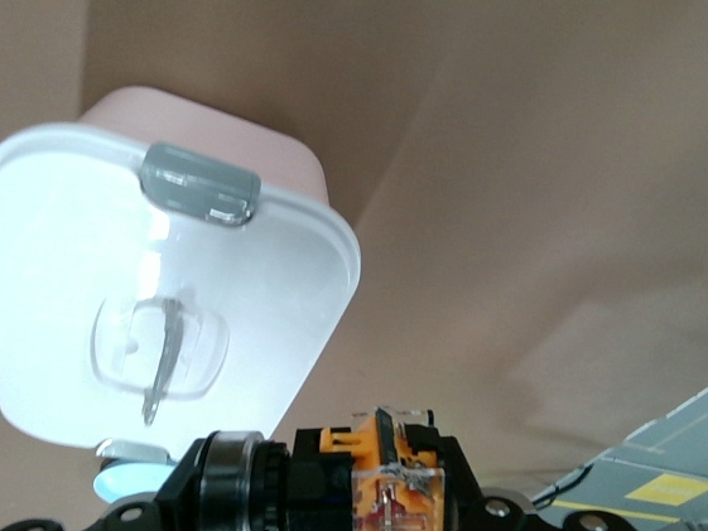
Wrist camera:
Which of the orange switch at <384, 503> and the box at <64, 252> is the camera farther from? the box
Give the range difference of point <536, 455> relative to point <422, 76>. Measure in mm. 441 mm
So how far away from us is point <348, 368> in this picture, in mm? 650 mm
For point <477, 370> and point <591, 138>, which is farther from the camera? point <477, 370>
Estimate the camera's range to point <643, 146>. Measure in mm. 456 mm
